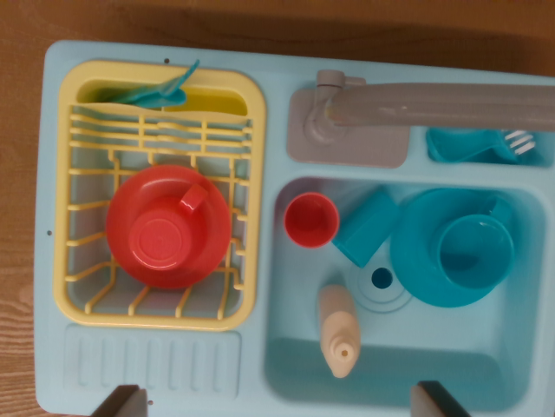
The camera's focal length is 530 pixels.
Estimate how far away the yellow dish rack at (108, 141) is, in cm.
37.4
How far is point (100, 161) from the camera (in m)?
0.412
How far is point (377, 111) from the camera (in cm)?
23.2
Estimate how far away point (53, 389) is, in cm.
38.4
